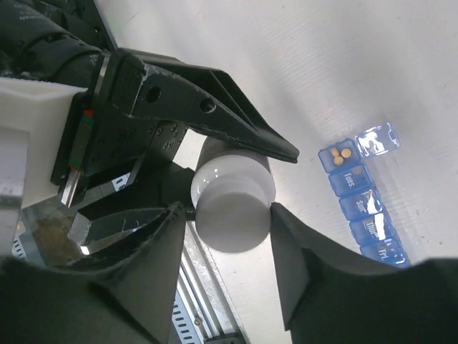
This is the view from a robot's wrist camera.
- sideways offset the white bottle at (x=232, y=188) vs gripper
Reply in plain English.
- Centering the tool tip on the white bottle at (x=232, y=188) calls for a sideways translation of 0.003 meters to the right.
